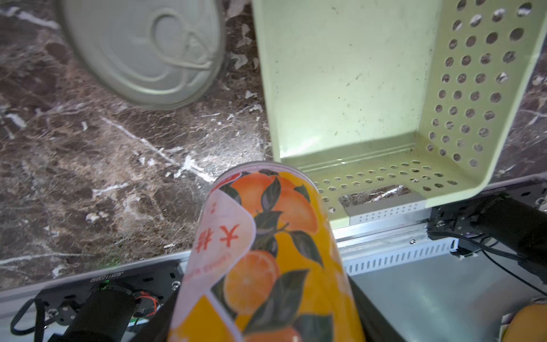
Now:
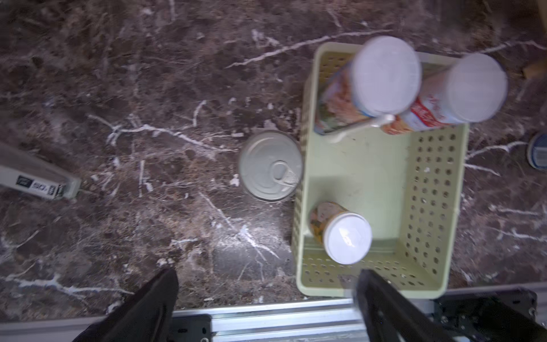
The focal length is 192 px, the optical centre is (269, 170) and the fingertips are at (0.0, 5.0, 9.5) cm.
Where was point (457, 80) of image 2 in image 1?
out of view
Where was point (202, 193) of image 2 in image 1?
[108, 119]
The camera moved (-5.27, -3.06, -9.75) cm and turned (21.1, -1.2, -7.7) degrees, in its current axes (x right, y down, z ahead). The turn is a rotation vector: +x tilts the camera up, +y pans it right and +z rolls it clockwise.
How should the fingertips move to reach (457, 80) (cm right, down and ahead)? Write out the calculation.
In image 1: out of view, so can't triangulate
Depth ≈ 20.0 cm
Right of the camera ≈ 19.7 cm
Down from the camera ≈ -8.8 cm
From the fingertips = (right, down, depth) - fingertips = (19.7, -8.8, 20.0) - (0.0, 5.0, 9.5) = (19.7, -13.8, 10.5) cm
If I closed now, would that point be between the fingertips? no
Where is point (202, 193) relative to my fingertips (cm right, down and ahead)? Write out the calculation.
In image 1: (108, 119)
Lens distortion: small
With the camera's turn undone = (108, 119) rotated by (-21.1, 1.2, 7.7) degrees = (125, 171)
Parallax in x = 125 - 202 = -77 px
Pixels from centre = 125 - 269 = -144 px
Depth = (focal length * move right - pixels from centre * move ahead) / parallax = (192 * (-5.27) - (-144) * (-9.75)) / (-77) = (-1011.84 - 1404) / (-77) = -2415.84 / (-77) = 31.4 cm
Right of the camera ≈ -10.9 cm
Down from the camera ≈ 3.6 cm
From the fingertips = (right, down, depth) - fingertips = (-10.9, 3.6, 31.4) - (0.0, 5.0, 9.5) = (-10.9, -1.4, 21.9) cm
If I closed now, would that point be between the fingertips? no
